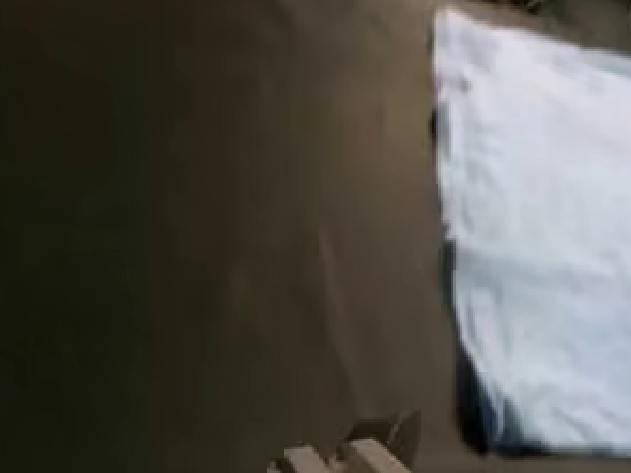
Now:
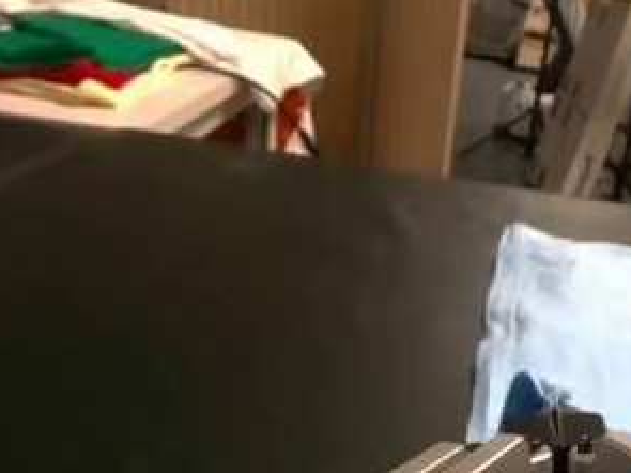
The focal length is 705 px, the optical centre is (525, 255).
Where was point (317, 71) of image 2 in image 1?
out of view
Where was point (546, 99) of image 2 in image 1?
out of view
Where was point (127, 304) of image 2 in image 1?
[32, 66]
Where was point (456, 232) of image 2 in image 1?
[340, 21]
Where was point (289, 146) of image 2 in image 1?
out of view
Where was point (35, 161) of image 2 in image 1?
out of view
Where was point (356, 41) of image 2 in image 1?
out of view
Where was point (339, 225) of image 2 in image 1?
[225, 5]
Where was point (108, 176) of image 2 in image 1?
out of view
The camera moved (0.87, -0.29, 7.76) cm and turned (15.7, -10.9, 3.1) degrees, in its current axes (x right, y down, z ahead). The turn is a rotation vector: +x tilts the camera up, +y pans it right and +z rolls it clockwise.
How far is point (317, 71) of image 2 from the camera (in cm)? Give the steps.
In image 1: out of view, so can't triangulate
Depth by eye ≈ 109.8 cm
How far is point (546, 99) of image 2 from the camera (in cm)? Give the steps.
In image 1: out of view, so can't triangulate
Depth by eye ≈ 372.1 cm
